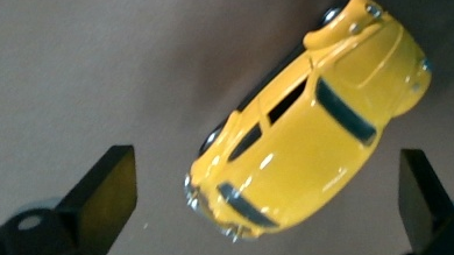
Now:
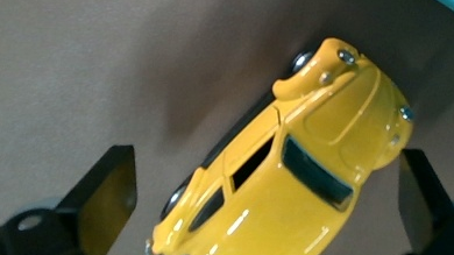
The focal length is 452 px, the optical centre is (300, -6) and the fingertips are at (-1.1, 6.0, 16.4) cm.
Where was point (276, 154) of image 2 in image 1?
[310, 93]
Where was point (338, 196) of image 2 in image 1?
[363, 134]
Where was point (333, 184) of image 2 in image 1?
[359, 123]
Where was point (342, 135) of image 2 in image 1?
[368, 80]
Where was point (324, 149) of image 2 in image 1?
[351, 92]
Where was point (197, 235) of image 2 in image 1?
[235, 165]
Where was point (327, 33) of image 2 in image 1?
out of view
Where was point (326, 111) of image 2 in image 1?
[354, 57]
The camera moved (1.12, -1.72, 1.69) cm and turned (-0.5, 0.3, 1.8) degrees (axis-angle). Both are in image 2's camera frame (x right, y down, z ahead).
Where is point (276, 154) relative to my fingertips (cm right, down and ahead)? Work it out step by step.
Match in image 1: (310, 93)
Lens distortion: small
Corrected for the turn = (310, 93) rotated by (0.5, -0.3, -1.8) degrees = (311, 89)
Parallax in y = 89 − 154 = -65 px
Pixels from centre = 89 − (-6) = 95 px
Depth = (focal length × move down − pixels from centre × move ahead) ÷ parallax = (452 × (-1.72) − 95 × 1.69) ÷ (-65) = (-777.44 − 160.55) ÷ (-65) = -937.99 ÷ (-65) = 14.4 cm
Right of the camera = (x − centre x) × depth ÷ focal length = (276 − 300) × 14.4 ÷ 452 = -0.8 cm
Down from the camera = (y − centre y) × depth ÷ focal length = (154 − (-6)) × 14.4 ÷ 452 = 5.1 cm
Offset = (right, down, depth) − fingertips = (-0.8, 5.1, 14.4) − (-1.1, 6.0, 16.4) = (0.3, -0.9, -2.0) cm
Between the fingers? maybe
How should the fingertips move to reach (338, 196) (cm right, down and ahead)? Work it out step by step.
Match in image 1: (363, 134)
Lens distortion: small
Corrected for the turn = (363, 134) rotated by (0.5, -0.3, -1.8) degrees = (365, 128)
Parallax in y = 128 − 196 = -68 px
Pixels from centre = 128 − (-6) = 134 px
Depth = (focal length × move down − pixels from centre × move ahead) ÷ parallax = (452 × (-1.72) − 134 × 1.69) ÷ (-68) = (-777.44 − 226.46) ÷ (-68) = -1003.9 ÷ (-68) = 14.8 cm
Right of the camera = (x − centre x) × depth ÷ focal length = (338 − 300) × 14.8 ÷ 452 = 1.2 cm
Down from the camera = (y − centre y) × depth ÷ focal length = (196 − (-6)) × 14.8 ÷ 452 = 6.6 cm
Offset = (right, down, depth) − fingertips = (1.2, 6.6, 14.8) − (-1.1, 6.0, 16.4) = (2.3, 0.6, -1.6) cm
Between the fingers? maybe
